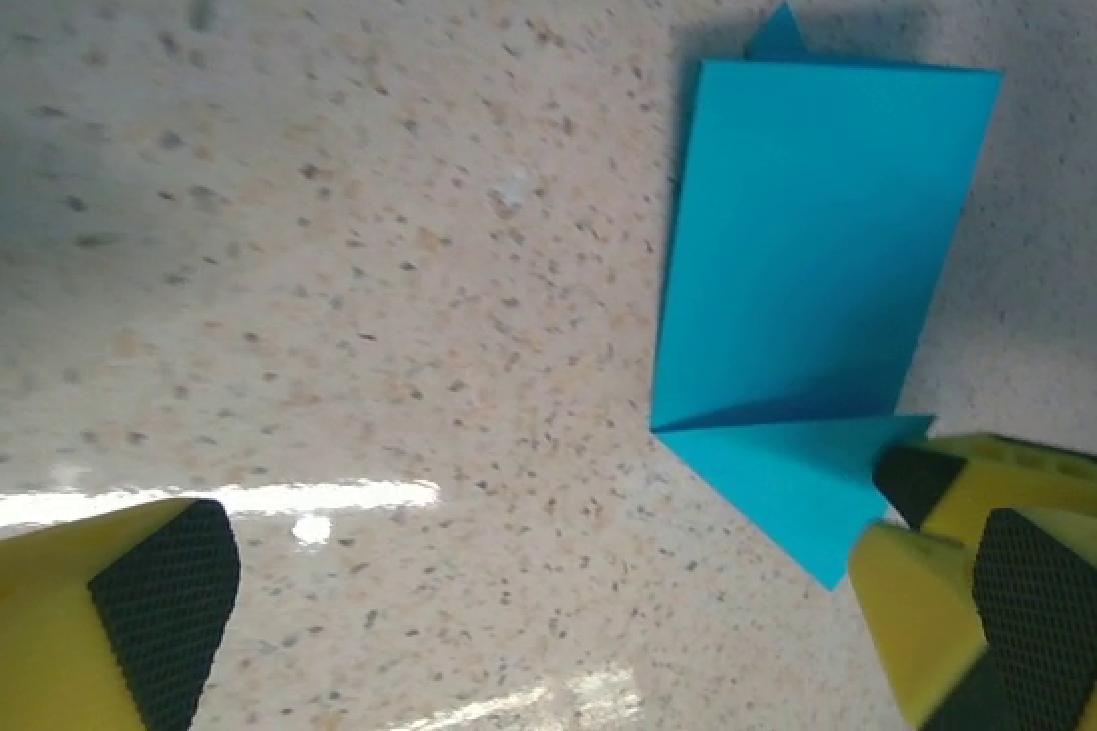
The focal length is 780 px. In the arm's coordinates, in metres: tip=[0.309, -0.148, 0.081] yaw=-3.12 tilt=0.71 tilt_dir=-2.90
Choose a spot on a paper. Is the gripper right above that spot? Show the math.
Paper: at (829, 170)
Where the gripper would land: (361, 340)
Error right in the picture ≈ 0.119 m
Error up in the picture ≈ 0.018 m
Picture right, in the arm's axes = (cos(yaw), sin(yaw)) = (cos(-3.12), sin(-3.12)) = (-1.000, -0.022)
Picture up, in the arm's axes = (-sin(yaw), cos(yaw)) = (0.022, -1.000)
Move = error right · picture right + error up · picture up = 0.119 · (-1.000, -0.022) + 0.018 · (0.022, -1.000) = (-0.119, -0.021) m
Goal = tip + move = (0.309, -0.148) + (-0.119, -0.021) = (0.190, -0.169) m
Length of the move = √((-0.119)² + (-0.021)²) = 0.121 m
Lined up (within 0.02 m)? 0.121 ≥ 0.02, so no
